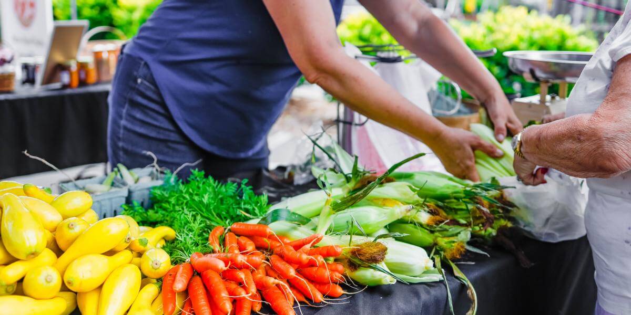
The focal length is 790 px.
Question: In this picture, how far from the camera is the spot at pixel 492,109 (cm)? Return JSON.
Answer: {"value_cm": 223.2}

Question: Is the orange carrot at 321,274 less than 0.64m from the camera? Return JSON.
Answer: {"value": false}

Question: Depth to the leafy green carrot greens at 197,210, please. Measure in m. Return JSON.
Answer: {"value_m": 1.805}

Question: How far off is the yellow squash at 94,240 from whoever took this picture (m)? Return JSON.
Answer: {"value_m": 1.485}

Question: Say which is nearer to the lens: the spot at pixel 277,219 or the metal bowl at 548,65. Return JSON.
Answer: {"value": "spot at pixel 277,219"}

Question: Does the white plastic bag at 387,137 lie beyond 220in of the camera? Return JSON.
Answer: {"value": false}

